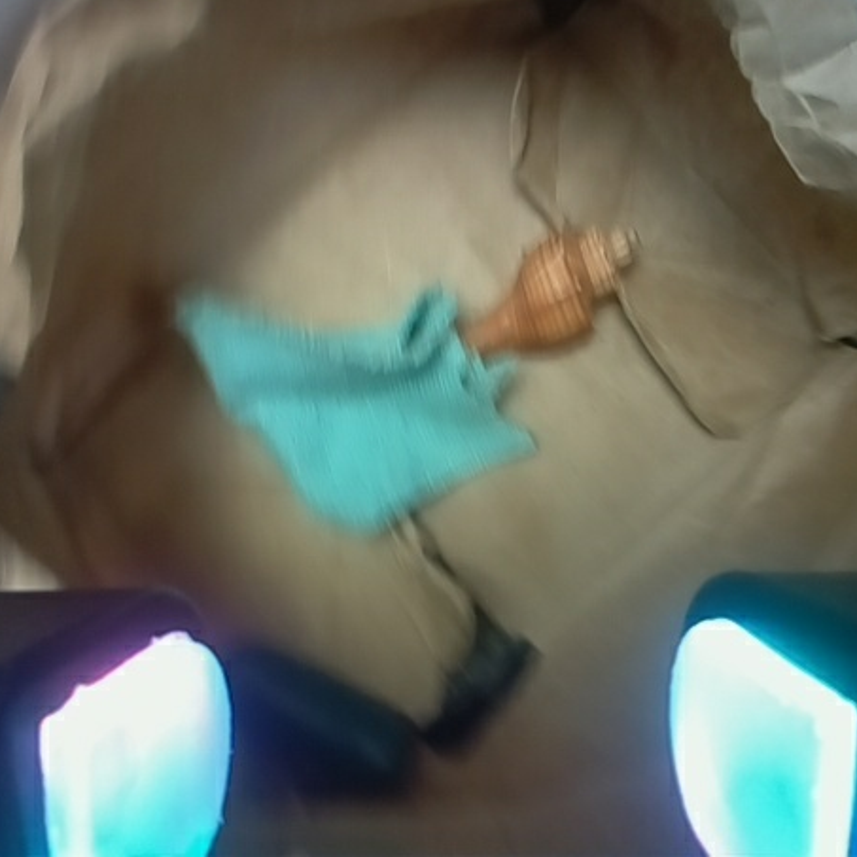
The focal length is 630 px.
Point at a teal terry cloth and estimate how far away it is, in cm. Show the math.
Location: (379, 417)
Edge pixels: (256, 428), (454, 325)
Size in pixels = sqrt((454 - 256)^2 + (428 - 325)^2) = 223 px
Actual size: about 7.1 cm
Depth = focal length * actual size / size in pixels = 630 * 7.1 / 223 = 20.1 cm
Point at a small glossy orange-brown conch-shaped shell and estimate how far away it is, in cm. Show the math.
Location: (568, 271)
Edge pixels: (509, 350), (608, 231)
Size in pixels = sqrt((608 - 509)^2 + (350 - 231)^2) = 155 px
Actual size: about 4.9 cm
Depth = focal length * actual size / size in pixels = 630 * 4.9 / 155 = 19.9 cm
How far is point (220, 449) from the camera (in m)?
0.218
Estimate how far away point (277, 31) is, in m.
0.175
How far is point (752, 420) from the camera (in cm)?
20.8
